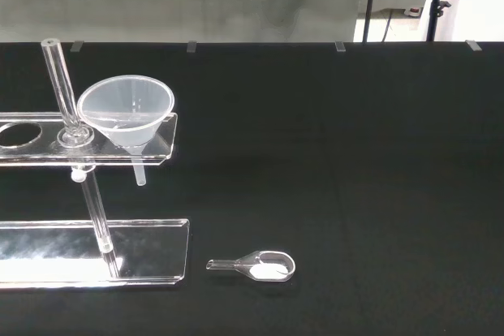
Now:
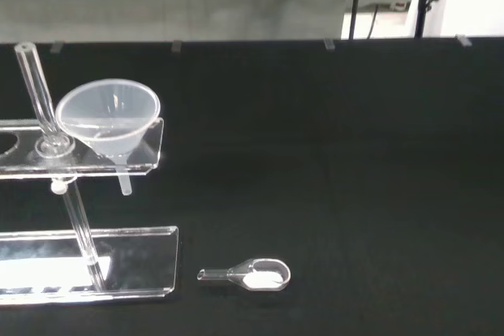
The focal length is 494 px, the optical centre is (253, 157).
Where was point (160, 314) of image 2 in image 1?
[170, 300]
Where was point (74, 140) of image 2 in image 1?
[93, 132]
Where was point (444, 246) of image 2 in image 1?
[446, 243]
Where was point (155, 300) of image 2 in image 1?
[166, 287]
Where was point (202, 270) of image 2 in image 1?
[211, 260]
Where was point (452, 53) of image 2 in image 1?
[460, 58]
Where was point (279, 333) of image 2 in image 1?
[283, 321]
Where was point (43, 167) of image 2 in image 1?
[64, 156]
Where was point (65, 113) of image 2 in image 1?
[86, 106]
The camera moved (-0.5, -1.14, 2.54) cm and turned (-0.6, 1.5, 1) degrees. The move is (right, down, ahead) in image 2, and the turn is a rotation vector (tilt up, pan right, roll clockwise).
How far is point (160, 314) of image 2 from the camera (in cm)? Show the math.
Same point in image 1: (170, 300)
Lens distortion: small
With the camera's turn undone = (170, 300) rotated by (0.6, -1.5, -1) degrees = (159, 297)
Shift in y = 297 - 314 = -17 px
Pixels from centre = 297 - 157 = 140 px
Depth = (focal length × move down - pixels from centre × move ahead) / shift = (494 × (-1.14) - 140 × 2.54) / (-17) = (-563.16 - 355.6) / (-17) = -918.76 / (-17) = 54.0 cm
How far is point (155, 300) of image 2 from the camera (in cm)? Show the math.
Same point in image 1: (166, 287)
Lens distortion: small
With the camera's turn undone = (166, 287) rotated by (0.6, -1.5, -1) degrees = (155, 284)
Shift in y = 284 - 300 = -16 px
Pixels from centre = 284 - 157 = 127 px
Depth = (focal length × move down - pixels from centre × move ahead) / shift = (494 × (-1.14) - 127 × 2.54) / (-16) = (-563.16 - 322.58) / (-16) = -885.74 / (-16) = 55.4 cm
